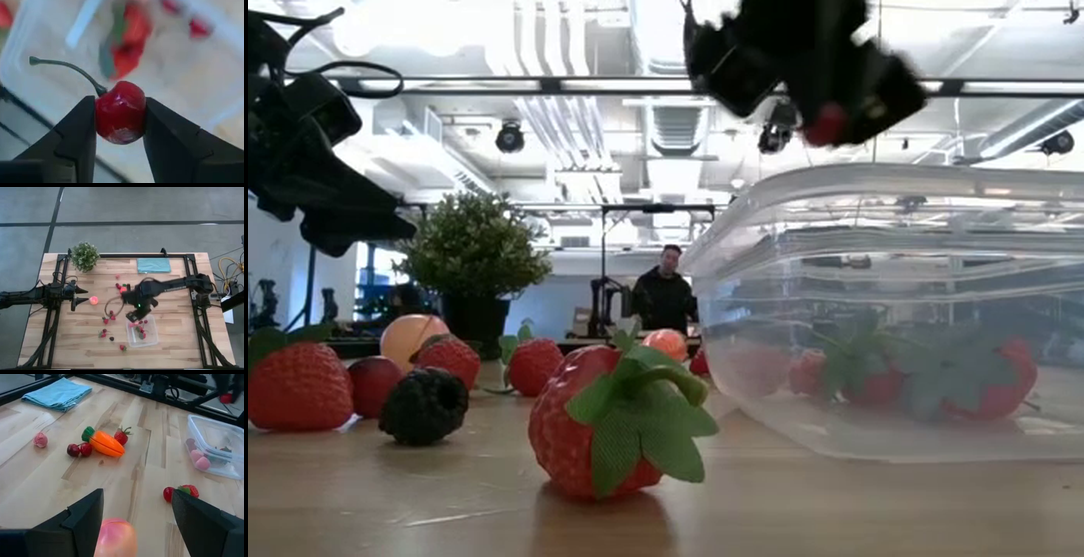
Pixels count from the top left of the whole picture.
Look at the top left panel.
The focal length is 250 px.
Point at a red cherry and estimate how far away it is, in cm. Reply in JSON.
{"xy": [120, 111], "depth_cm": 9.9}
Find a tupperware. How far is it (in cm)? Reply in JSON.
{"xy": [240, 93], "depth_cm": 26.3}
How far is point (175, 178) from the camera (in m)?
0.072
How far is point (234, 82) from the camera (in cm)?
25.7
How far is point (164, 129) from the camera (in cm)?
7.8
